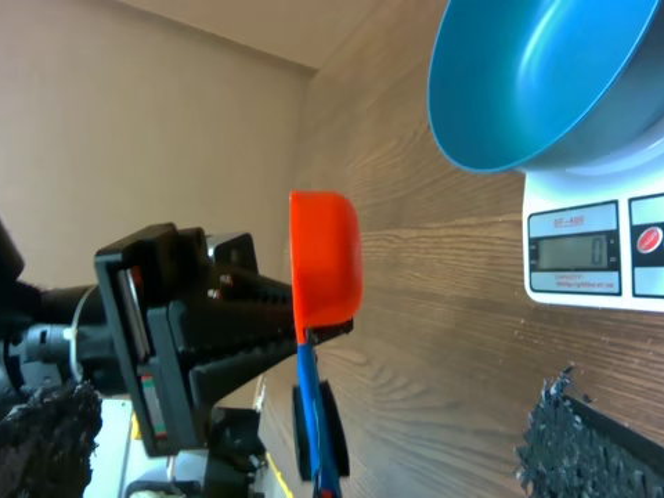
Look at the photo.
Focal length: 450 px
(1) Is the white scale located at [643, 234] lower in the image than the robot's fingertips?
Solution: Nope.
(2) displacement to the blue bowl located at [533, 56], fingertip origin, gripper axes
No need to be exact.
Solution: Right by 6in, up by 2in and forward by 10in.
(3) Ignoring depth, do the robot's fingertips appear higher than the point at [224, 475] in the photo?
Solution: Yep.
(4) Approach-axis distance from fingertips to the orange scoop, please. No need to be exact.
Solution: About 4in.
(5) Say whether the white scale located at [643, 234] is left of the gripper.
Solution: Nope.
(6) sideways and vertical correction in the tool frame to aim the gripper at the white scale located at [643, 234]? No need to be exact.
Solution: Right by 7in and down by 1in.
